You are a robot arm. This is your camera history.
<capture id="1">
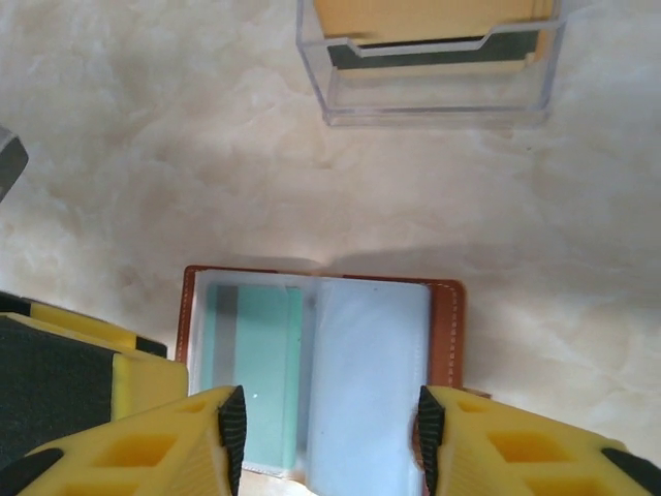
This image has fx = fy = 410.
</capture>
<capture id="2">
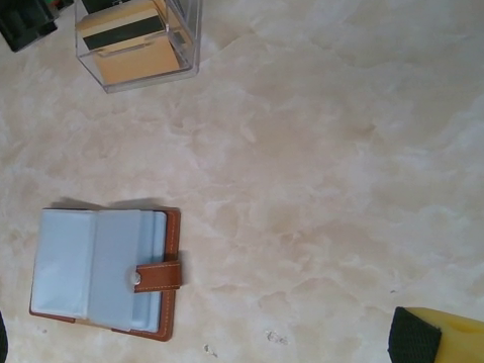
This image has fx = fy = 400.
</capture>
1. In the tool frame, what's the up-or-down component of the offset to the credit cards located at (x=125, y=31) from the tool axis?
up: 37 millimetres
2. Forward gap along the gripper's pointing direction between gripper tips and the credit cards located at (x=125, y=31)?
284 millimetres
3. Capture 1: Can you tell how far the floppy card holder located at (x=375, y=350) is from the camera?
182 millimetres
